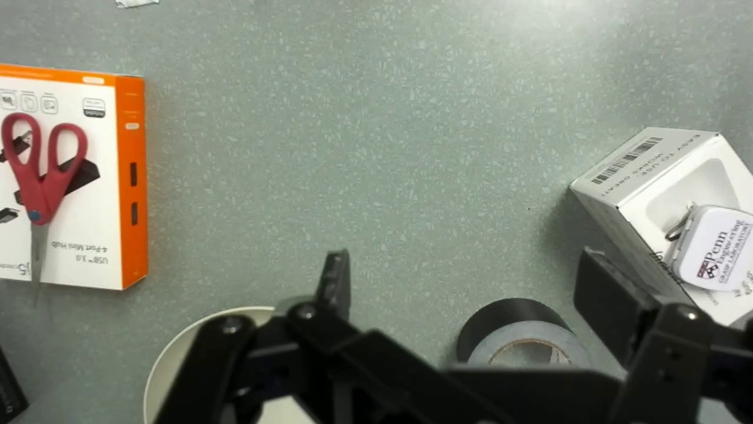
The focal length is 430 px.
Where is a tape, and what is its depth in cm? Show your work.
Position in the image: (516, 334)
Edge pixels: (461, 331), (572, 332)
Size in the image = sqrt((572 - 461)^2 + (332 - 331)^2) = 111 px
Actual size: about 10.1 cm
Distance from the camera = focal length * actual size / size in the image = 430 * 10.1 / 111 = 39.1 cm
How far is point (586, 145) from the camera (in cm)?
40.0
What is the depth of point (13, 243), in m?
0.398
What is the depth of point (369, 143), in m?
0.408
